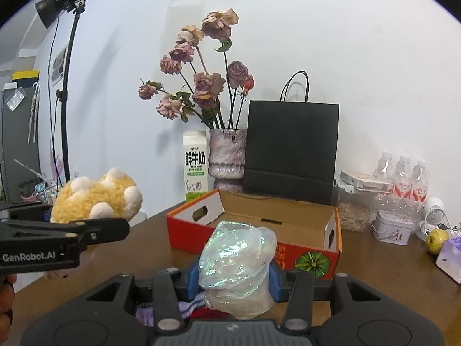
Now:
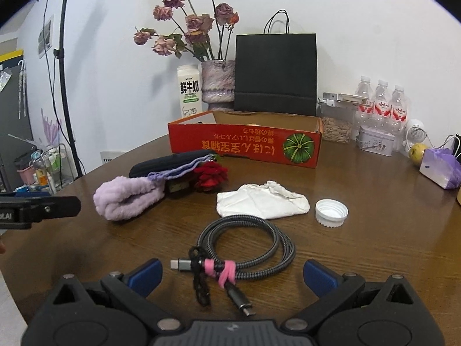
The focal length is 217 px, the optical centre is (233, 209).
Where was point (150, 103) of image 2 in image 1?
[155, 163]
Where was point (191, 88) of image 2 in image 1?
[196, 160]
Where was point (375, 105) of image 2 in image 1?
[395, 186]
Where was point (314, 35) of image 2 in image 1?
[337, 106]
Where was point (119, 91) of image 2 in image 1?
[124, 142]
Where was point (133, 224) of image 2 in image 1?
out of view
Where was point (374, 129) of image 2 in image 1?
[392, 216]
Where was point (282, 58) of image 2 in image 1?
[300, 133]
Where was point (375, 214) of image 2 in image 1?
out of view
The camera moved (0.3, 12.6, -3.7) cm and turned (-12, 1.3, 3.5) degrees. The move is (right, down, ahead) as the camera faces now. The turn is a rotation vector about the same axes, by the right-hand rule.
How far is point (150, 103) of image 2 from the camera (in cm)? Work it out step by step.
Same point in image 1: (155, 163)
Lens distortion: too large to triangulate
Depth by eye ≈ 87.7 cm
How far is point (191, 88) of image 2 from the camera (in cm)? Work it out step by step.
Same point in image 1: (196, 160)
Lens distortion: too large to triangulate
Depth by eye ≈ 61.4 cm
